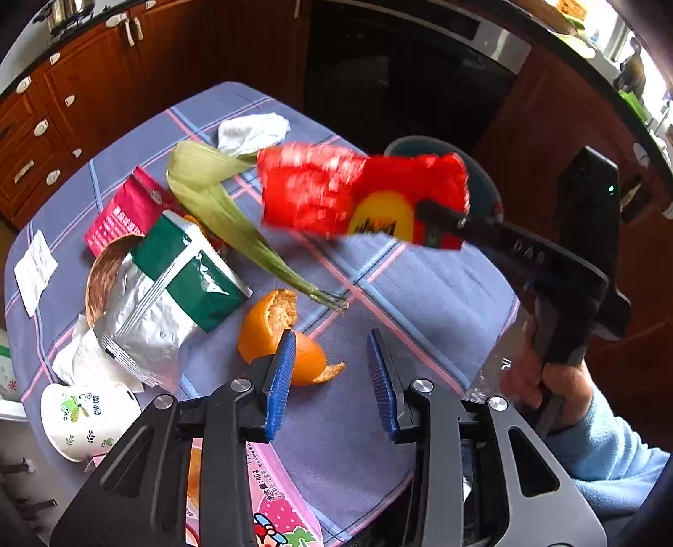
the spot at (438, 162) depth	17.9 cm
the curled orange peel at pixel (268, 323) depth	17.4 cm
the green-and-silver foil pouch at pixel (177, 290) depth	17.0 cm
the checked blue cloth at pixel (421, 294) depth	23.3 cm
the spot at (398, 296) depth	23.0 cm
the spot at (432, 361) depth	20.7 cm
depth to the spot at (250, 177)	27.2 cm
3D distance between the green-and-silver foil pouch at pixel (177, 290) and the spot at (398, 296)	18.7 cm
